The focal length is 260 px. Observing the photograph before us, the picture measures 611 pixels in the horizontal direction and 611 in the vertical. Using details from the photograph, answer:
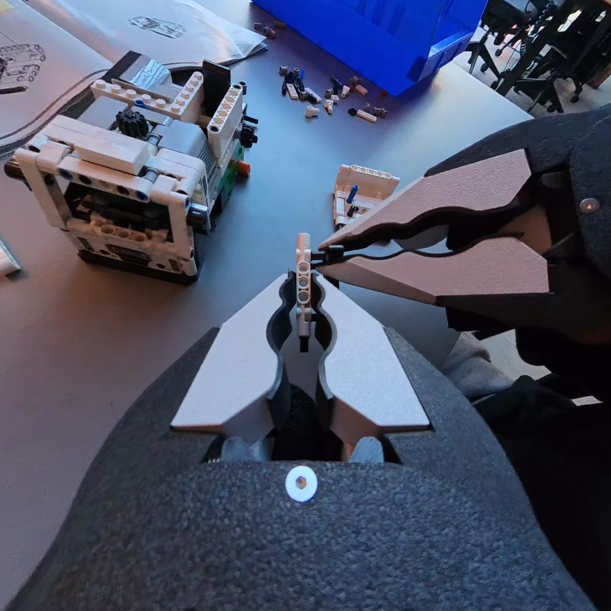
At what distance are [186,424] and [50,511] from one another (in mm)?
112

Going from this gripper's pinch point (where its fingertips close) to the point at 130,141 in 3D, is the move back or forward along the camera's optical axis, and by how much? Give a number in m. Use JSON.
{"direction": "back", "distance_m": 0.033}

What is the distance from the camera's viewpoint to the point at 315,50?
0.358 m

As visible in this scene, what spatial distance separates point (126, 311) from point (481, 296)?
0.190 metres

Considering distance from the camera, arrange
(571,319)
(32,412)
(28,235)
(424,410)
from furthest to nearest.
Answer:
(28,235), (32,412), (571,319), (424,410)

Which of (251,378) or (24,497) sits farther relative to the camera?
(24,497)

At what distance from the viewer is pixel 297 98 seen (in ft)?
0.962

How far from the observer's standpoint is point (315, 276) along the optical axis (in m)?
0.131

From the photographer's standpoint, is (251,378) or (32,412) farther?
(32,412)

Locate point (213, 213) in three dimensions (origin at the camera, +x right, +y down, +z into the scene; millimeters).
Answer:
(-72, -72, 200)

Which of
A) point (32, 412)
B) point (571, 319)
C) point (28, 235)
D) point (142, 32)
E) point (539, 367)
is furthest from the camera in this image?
point (539, 367)

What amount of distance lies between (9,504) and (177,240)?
0.450 feet

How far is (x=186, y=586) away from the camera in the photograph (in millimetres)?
38

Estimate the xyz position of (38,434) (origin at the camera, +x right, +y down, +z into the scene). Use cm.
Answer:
(-12.7, 6.1, 12.2)

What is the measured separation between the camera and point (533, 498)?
6.33 inches

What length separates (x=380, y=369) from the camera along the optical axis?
0.080m

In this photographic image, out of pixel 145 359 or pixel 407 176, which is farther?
pixel 407 176

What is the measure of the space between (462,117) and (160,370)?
49.2cm

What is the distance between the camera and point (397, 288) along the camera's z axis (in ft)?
0.414

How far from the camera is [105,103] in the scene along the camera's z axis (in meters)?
0.134

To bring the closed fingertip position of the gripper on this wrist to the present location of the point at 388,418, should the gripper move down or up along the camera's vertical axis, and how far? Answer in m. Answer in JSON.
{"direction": "down", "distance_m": 0.043}

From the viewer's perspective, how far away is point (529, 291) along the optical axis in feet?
0.345

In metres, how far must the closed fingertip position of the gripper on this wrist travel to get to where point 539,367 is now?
1.429

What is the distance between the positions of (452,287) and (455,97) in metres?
0.454

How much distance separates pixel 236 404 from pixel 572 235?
0.461ft

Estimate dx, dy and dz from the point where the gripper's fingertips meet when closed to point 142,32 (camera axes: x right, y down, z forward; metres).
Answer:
(-0.166, -0.263, 0.108)

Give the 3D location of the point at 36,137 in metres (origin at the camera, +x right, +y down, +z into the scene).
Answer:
(-0.123, -0.077, 0.117)
